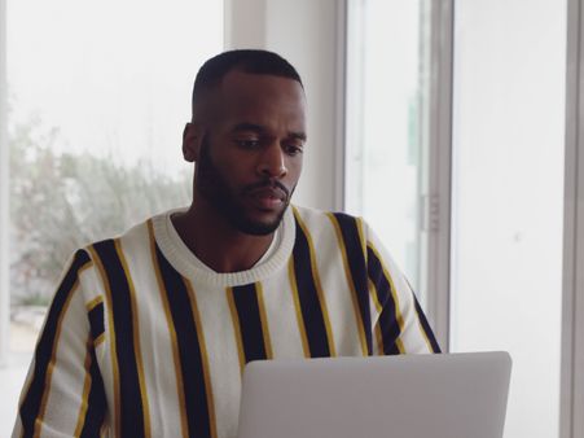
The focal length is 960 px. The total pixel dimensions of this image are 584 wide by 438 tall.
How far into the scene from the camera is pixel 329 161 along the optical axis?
12.8 ft

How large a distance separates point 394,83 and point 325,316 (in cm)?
237

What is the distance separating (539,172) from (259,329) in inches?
63.1

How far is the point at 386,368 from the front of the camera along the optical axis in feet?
2.99

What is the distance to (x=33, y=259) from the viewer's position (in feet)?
15.9

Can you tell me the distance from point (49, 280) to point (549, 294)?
2.97 meters

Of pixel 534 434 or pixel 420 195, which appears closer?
pixel 534 434

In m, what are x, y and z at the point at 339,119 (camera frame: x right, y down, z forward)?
(0.19, -0.40, 3.85)

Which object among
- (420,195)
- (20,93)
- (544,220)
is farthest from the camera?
(20,93)

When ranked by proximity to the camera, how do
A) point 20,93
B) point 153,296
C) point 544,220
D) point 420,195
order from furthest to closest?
point 20,93 → point 420,195 → point 544,220 → point 153,296

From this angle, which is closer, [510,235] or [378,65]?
[510,235]

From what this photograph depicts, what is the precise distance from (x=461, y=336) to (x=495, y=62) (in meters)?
0.87

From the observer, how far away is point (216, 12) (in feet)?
15.4

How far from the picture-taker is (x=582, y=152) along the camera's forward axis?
2.41 metres

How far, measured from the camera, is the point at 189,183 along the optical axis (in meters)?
4.69

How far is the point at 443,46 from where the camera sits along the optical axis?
121 inches

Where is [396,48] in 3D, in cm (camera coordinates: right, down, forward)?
(38, -62, 348)

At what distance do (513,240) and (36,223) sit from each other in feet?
9.35

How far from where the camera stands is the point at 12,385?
15.0 feet

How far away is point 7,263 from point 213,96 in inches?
151

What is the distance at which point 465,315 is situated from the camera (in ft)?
10.0

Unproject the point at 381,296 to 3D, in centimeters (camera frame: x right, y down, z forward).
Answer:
(12, 10, 128)

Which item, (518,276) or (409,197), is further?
(409,197)
